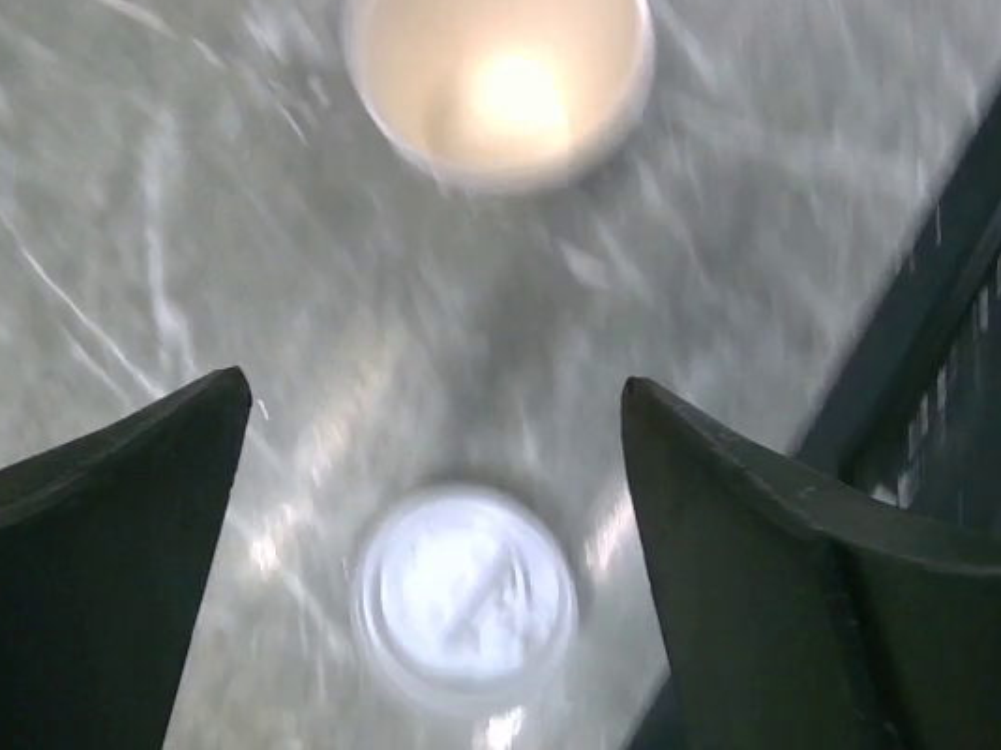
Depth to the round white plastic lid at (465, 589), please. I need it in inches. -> 12.3 in
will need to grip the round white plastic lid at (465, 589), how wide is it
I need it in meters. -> 0.094 m
